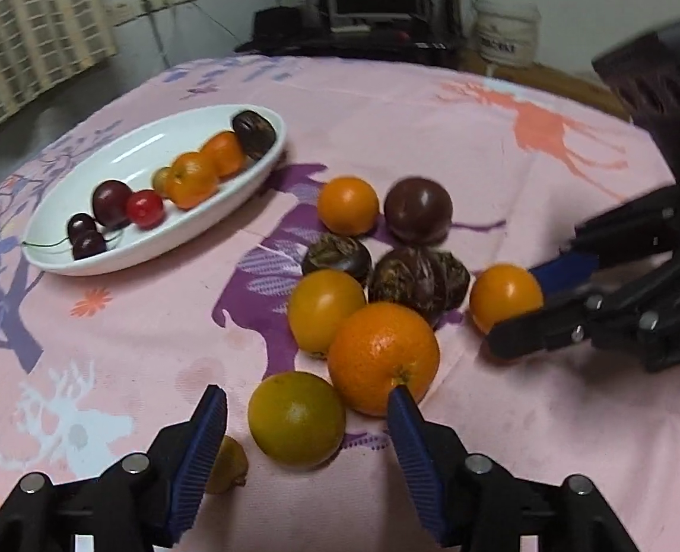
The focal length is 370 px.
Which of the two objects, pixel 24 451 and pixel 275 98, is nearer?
pixel 24 451

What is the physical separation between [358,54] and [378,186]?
101.7cm

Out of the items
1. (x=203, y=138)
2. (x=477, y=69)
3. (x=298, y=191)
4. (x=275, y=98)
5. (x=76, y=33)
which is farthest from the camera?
(x=477, y=69)

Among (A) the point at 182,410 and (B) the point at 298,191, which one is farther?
(B) the point at 298,191

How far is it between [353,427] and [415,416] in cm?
5.6

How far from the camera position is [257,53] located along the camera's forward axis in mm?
1185

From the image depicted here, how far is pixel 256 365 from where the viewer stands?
171mm

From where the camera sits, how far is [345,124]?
13.46 inches

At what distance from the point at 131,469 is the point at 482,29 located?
5.021 feet

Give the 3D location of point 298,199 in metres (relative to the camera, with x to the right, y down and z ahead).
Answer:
(-0.030, -0.056, 0.262)

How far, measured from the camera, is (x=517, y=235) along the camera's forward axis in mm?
216

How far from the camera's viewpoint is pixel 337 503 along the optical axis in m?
0.12

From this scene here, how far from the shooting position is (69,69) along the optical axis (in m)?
0.65

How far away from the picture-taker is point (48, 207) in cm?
27.2

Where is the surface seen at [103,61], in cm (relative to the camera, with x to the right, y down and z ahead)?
(-71.6, -70.1, 82.4)

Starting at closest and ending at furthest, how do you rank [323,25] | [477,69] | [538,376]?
[538,376] < [477,69] < [323,25]

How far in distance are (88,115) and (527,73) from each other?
1.48m

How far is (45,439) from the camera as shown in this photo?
0.14 m

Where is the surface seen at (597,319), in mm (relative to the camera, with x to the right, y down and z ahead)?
(96, 14, 110)

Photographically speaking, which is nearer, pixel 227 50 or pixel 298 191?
pixel 298 191

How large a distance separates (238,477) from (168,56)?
4.406 ft

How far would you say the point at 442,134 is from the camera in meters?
0.31

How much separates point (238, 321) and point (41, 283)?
19.8 cm
